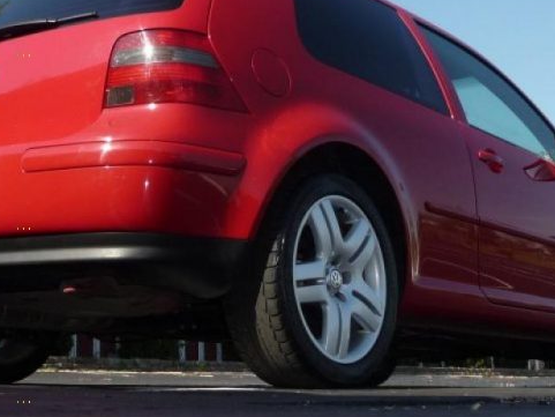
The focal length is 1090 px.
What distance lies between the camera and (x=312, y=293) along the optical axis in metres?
3.88

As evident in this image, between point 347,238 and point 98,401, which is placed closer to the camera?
point 98,401

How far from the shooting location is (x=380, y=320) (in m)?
4.15

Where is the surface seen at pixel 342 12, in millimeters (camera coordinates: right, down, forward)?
(268, -813, 4479)

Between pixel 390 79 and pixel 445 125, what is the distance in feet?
1.27

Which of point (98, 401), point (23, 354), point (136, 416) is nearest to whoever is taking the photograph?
point (136, 416)

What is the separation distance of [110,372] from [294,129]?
12069 mm

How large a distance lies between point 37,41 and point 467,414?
2.05 m

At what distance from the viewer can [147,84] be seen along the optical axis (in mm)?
3559

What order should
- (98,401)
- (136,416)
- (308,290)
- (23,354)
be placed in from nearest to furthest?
1. (136,416)
2. (98,401)
3. (308,290)
4. (23,354)

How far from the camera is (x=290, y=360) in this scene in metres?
3.73

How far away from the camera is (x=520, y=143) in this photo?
559 centimetres

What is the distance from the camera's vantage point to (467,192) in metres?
4.77

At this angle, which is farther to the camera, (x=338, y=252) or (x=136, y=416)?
(x=338, y=252)

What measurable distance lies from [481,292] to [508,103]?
132cm

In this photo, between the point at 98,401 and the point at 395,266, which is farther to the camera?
the point at 395,266

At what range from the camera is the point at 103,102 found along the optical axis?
3.60 meters

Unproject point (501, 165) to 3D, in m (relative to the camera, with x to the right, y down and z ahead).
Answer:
(1.06, -0.20, 5.14)

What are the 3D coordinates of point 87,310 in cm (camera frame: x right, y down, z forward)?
(-72, 38, 410)

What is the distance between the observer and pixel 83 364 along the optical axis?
1705 centimetres

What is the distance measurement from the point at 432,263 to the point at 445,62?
1185 millimetres

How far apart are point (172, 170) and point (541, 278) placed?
258 cm

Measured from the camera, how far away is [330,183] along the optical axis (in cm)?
398
